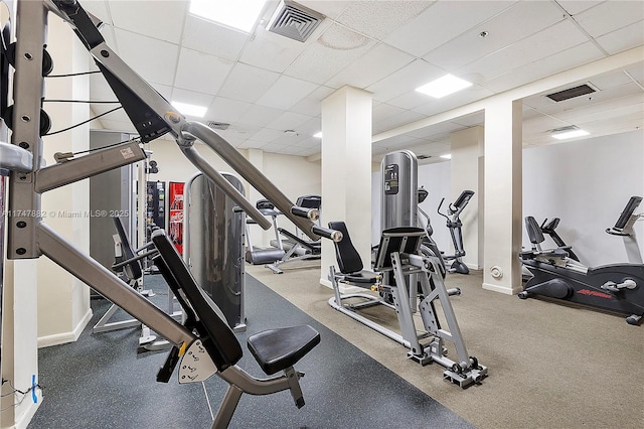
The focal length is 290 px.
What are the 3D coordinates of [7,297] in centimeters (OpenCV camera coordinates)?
(-156, 41, 145)

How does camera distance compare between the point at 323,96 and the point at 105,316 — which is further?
the point at 323,96

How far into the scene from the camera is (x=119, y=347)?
7.83 ft

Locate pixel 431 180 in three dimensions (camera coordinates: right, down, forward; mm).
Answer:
(2785, -860, 7438)

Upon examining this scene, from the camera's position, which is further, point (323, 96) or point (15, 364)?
point (323, 96)

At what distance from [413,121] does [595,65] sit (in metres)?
2.64

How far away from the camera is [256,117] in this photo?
542 cm

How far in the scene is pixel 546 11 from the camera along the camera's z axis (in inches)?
101

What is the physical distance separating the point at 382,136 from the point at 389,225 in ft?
11.3

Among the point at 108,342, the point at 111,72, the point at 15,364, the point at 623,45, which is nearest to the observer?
the point at 111,72

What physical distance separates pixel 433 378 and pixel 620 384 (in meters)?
1.22

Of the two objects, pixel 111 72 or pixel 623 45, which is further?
pixel 623 45

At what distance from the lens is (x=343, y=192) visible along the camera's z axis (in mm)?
4102

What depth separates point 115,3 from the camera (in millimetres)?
2447

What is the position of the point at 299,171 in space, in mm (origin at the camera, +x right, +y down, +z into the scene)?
(-699, -1321, 9008)

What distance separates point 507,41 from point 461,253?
3527 mm

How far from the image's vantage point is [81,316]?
8.91 ft

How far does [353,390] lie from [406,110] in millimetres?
4450

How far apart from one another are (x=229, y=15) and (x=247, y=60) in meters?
0.76

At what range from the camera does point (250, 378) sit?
4.06 ft

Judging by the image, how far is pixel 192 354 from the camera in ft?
3.28

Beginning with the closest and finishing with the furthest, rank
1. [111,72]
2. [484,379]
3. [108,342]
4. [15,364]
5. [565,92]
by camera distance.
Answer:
1. [111,72]
2. [15,364]
3. [484,379]
4. [108,342]
5. [565,92]

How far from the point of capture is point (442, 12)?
101 inches
